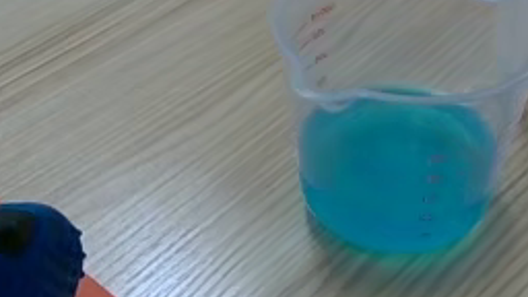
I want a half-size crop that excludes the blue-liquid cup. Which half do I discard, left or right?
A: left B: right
B: right
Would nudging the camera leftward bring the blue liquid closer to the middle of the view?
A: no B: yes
A: no
